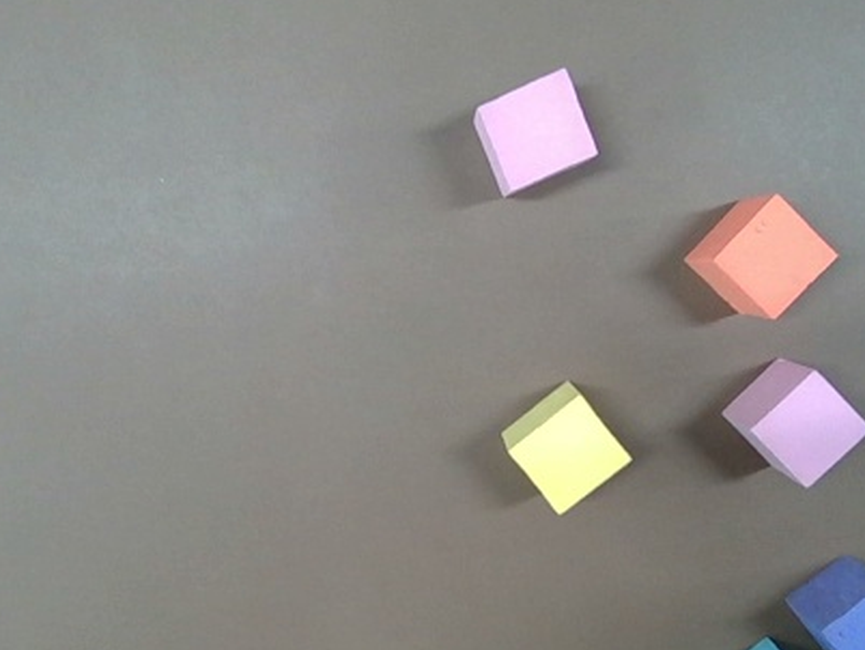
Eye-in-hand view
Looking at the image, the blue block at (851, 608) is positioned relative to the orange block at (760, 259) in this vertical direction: down.
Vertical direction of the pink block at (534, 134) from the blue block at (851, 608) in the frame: up
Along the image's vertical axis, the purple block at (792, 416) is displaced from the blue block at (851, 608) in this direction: up.
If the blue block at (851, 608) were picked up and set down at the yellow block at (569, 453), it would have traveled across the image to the left.
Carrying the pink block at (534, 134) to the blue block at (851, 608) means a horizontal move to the right in the frame.
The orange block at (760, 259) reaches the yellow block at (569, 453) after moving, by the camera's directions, 12.3 centimetres to the left, 13.0 centimetres down and 2.5 centimetres forward.
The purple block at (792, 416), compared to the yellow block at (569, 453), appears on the right side in the image.
